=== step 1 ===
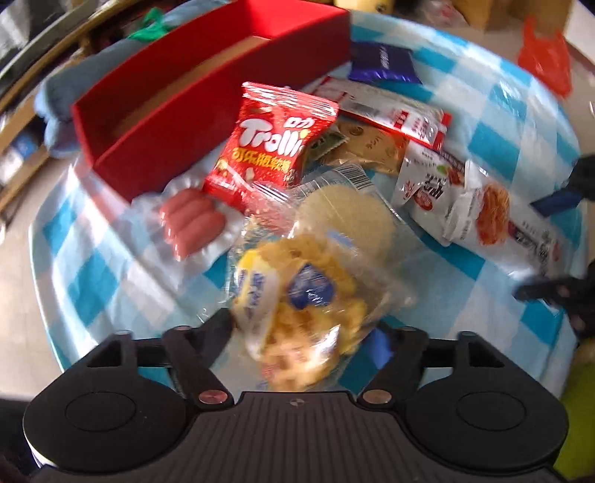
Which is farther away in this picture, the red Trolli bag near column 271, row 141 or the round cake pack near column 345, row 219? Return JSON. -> {"value": "red Trolli bag"}
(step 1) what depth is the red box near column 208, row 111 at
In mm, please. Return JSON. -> {"value_mm": 201}
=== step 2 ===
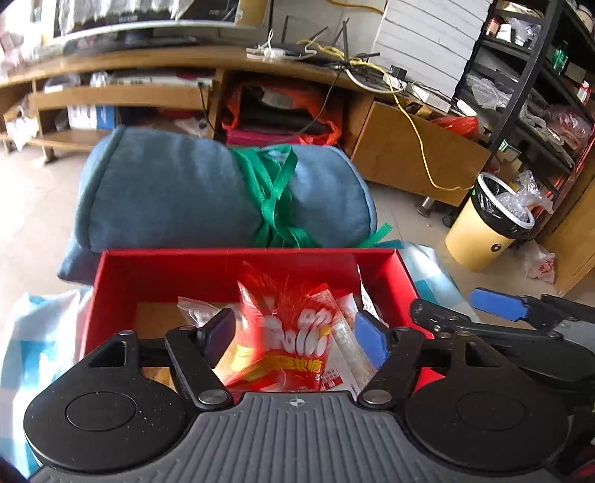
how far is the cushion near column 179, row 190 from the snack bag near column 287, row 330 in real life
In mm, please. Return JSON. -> {"value_mm": 167}
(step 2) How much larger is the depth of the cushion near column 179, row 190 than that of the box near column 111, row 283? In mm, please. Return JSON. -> {"value_mm": 50}
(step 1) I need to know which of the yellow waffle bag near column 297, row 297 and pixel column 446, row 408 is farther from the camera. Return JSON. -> {"value": "yellow waffle bag near column 297, row 297"}
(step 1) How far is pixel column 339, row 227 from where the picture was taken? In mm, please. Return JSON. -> {"value_mm": 139}
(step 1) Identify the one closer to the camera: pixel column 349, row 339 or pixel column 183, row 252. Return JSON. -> {"value": "pixel column 349, row 339"}
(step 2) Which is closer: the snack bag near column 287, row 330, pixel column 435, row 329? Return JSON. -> {"value": "pixel column 435, row 329"}
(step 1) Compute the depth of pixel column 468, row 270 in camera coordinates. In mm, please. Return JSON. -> {"value_mm": 174}
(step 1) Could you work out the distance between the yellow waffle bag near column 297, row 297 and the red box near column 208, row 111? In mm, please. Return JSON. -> {"value_mm": 173}
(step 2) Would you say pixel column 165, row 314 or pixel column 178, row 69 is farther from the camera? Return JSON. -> {"value": "pixel column 178, row 69"}
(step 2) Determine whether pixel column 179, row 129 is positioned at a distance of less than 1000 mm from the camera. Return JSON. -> {"value": true}
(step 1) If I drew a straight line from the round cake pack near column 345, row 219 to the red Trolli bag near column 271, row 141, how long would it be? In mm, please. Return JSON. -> {"value_mm": 86}
